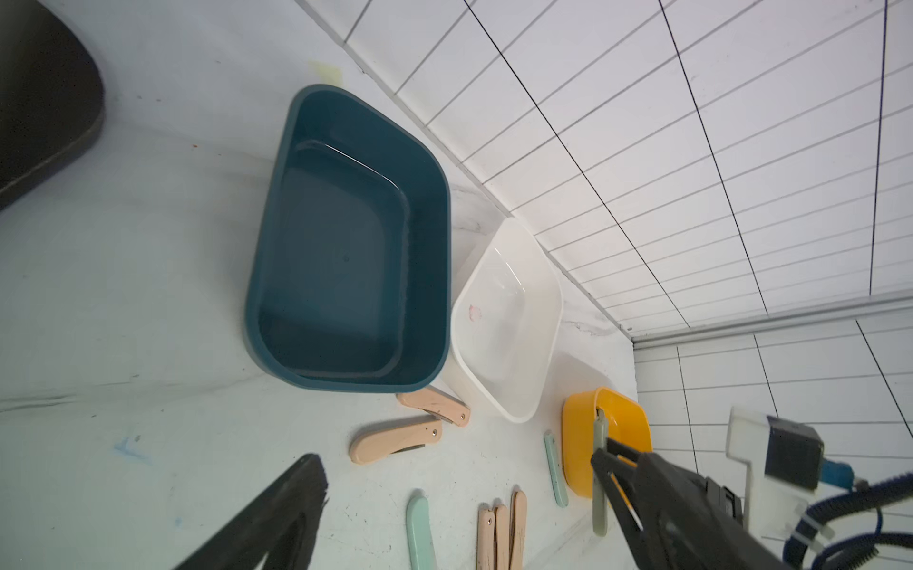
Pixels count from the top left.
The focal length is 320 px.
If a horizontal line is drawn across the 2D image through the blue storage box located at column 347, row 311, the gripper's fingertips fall below it.
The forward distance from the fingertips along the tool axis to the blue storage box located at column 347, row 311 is 199 mm.
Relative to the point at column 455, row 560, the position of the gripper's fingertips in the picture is higher.
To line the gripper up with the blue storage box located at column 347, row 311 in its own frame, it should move 119 mm to the left and 70 mm down.
